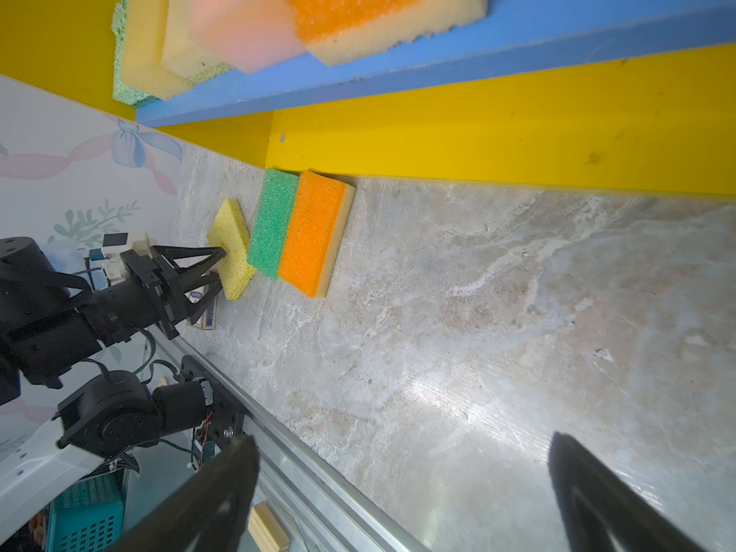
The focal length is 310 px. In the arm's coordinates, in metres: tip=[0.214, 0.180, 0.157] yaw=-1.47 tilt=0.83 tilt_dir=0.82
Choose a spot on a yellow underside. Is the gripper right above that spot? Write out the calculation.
Yellow underside: at (700, 121)
Spot straight below the gripper: (523, 375)
Gap right in the picture ≈ 0.098 m
Gap up in the picture ≈ 0.130 m
Picture right, in the arm's axes = (cos(yaw), sin(yaw)) = (cos(-1.47), sin(-1.47)) = (0.101, -0.995)
Picture up, in the arm's axes = (-sin(yaw), cos(yaw)) = (0.995, 0.101)
Move = gap right × picture right + gap up × picture up = 0.098 × (0.101, -0.995) + 0.130 × (0.995, 0.101) = (0.139, -0.084) m
New position = tip + move = (0.214, 0.180) + (0.139, -0.084) = (0.353, 0.096) m
Length of the move = √(0.139² + (-0.084)²) = 0.162 m
Lined up (within 0.02 m)? 0.162 ≥ 0.02, so no
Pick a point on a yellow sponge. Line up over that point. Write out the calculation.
Yellow sponge: at (146, 75)
Spot straight below the gripper: (523, 375)
Gap right in the picture ≈ -0.197 m
Gap up in the picture ≈ 0.193 m
Picture right, in the arm's axes = (cos(yaw), sin(yaw)) = (cos(-1.47), sin(-1.47)) = (0.101, -0.995)
Picture up, in the arm's axes = (-sin(yaw), cos(yaw)) = (0.995, 0.101)
Move = gap right × picture right + gap up × picture up = -0.197 × (0.101, -0.995) + 0.193 × (0.995, 0.101) = (0.172, 0.216) m
New position = tip + move = (0.214, 0.180) + (0.172, 0.216) = (0.386, 0.396) m
Length of the move = √(0.172² + 0.216²) = 0.276 m
Already lined up (within 0.02 m)? 0.276 ≥ 0.02, so no
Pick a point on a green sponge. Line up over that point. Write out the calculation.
Green sponge: at (280, 185)
Spot straight below the gripper: (523, 375)
Gap right in the picture ≈ -0.263 m
Gap up in the picture ≈ 0.183 m
Picture right, in the arm's axes = (cos(yaw), sin(yaw)) = (cos(-1.47), sin(-1.47)) = (0.101, -0.995)
Picture up, in the arm's axes = (-sin(yaw), cos(yaw)) = (0.995, 0.101)
Move = gap right × picture right + gap up × picture up = -0.263 × (0.101, -0.995) + 0.183 × (0.995, 0.101) = (0.156, 0.280) m
New position = tip + move = (0.214, 0.180) + (0.156, 0.280) = (0.370, 0.460) m
Length of the move = √(0.156² + 0.280²) = 0.321 m
Already lined up (within 0.02 m)? 0.321 ≥ 0.02, so no
